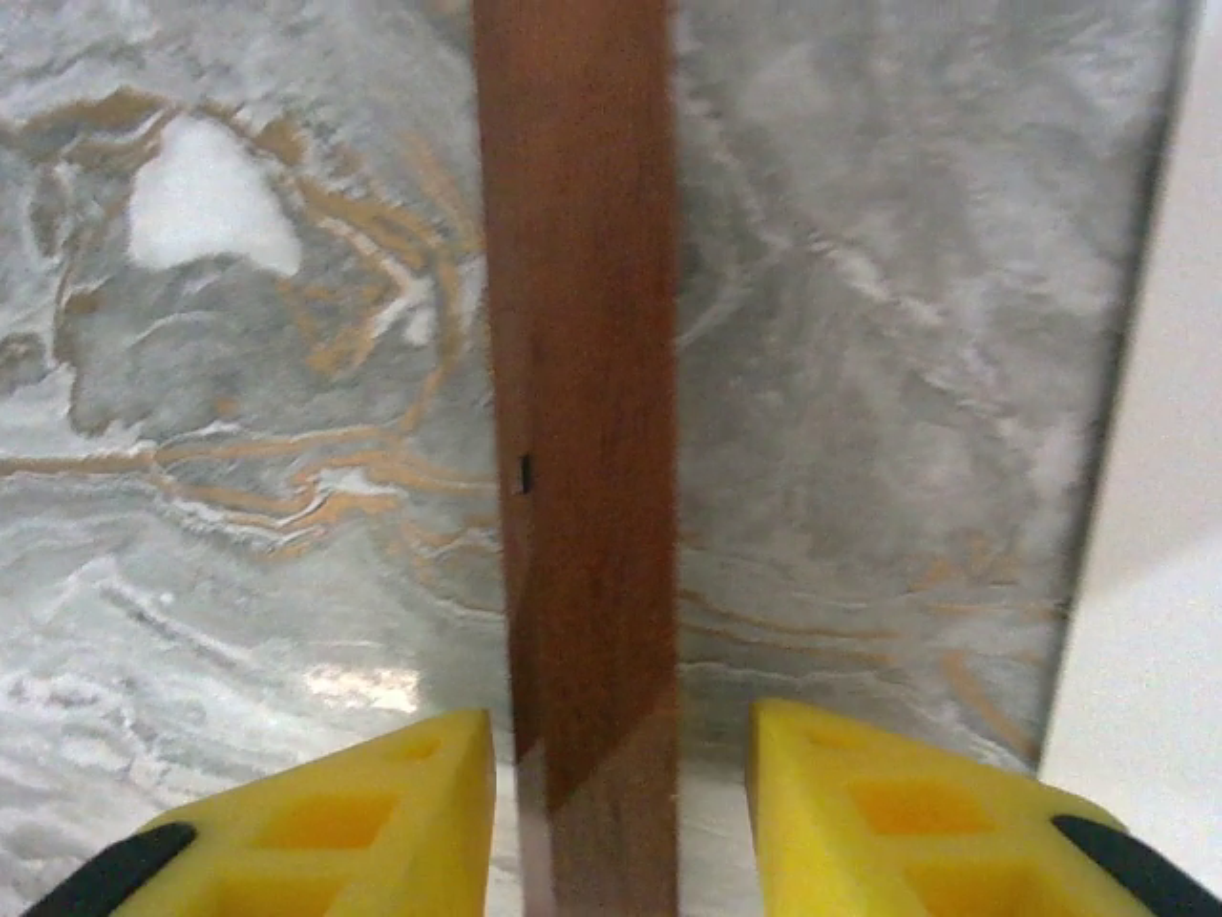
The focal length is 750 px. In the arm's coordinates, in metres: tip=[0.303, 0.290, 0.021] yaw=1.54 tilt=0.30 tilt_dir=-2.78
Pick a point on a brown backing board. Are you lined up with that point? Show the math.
Brown backing board: pixel (575, 71)
Spot straight below the gripper: (621, 741)
Offset right in the image ≈ -0.001 m
Offset up in the image ≈ 0.073 m
Image right, in the arm's axes = (cos(yaw), sin(yaw)) = (cos(1.54), sin(1.54)) = (0.031, 1.000)
Image up, in the arm's axes = (-sin(yaw), cos(yaw)) = (-1.000, 0.031)
Move = offset right * image right + offset up * image up = -0.001 * (0.031, 1.000) + 0.073 * (-1.000, 0.031) = (-0.073, 0.001) m
Target = tip + move = (0.303, 0.290) + (-0.073, 0.001) = (0.230, 0.291) m
Length of the move = sqrt((-0.073)^2 + 0.001^2) = 0.073 m
Lined up (within 0.02 m)? 0.073 >= 0.02, so no
